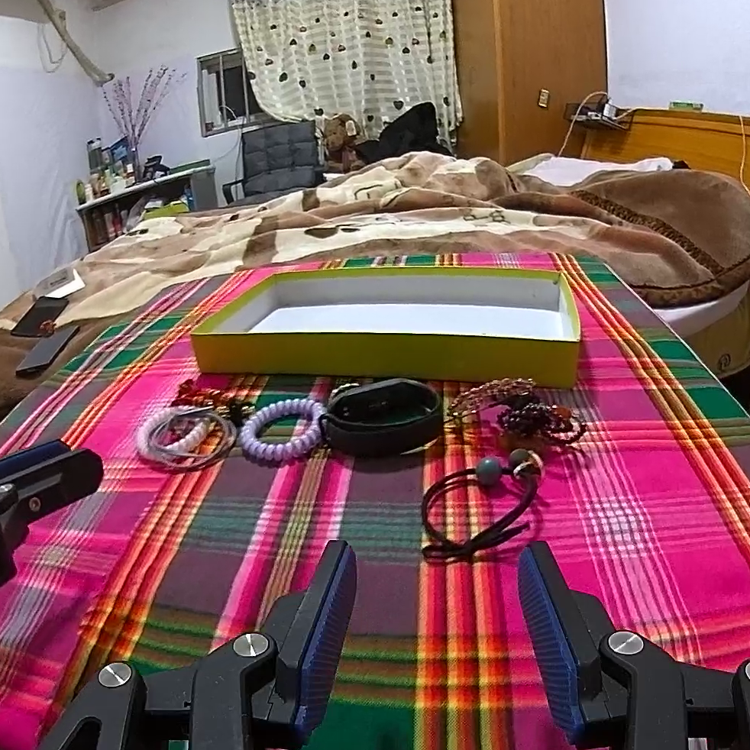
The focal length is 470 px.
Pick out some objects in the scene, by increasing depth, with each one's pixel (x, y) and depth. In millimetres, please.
black cord bracelet: [525, 466]; 211 mm
brown beaded bracelet: [525, 415]; 234 mm
purple coil hair tie: [301, 446]; 246 mm
black smart band: [386, 418]; 269 mm
yellow-green box: [434, 323]; 379 mm
black smartphone: [46, 350]; 577 mm

